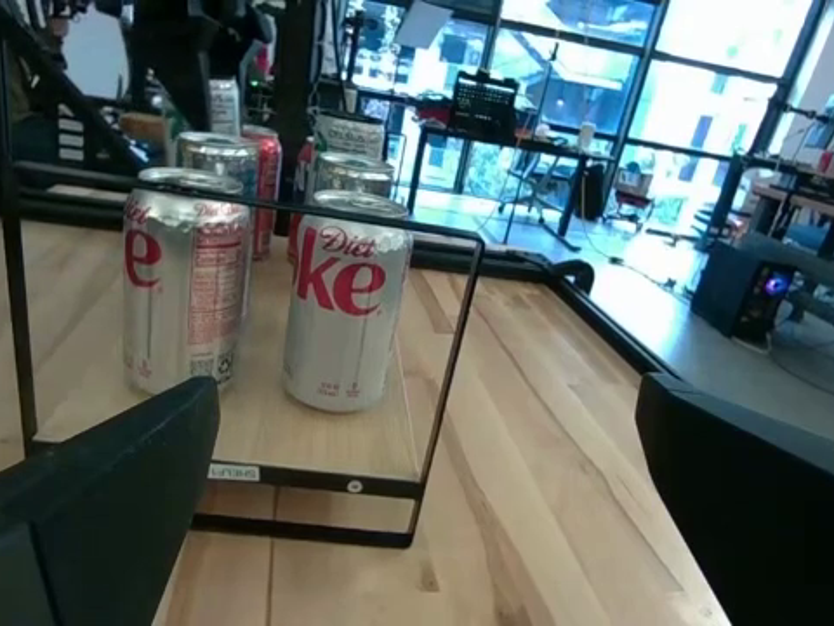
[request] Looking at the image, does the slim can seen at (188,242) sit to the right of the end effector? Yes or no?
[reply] No
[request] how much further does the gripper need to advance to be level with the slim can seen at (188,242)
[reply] Approx. 18.3 centimetres
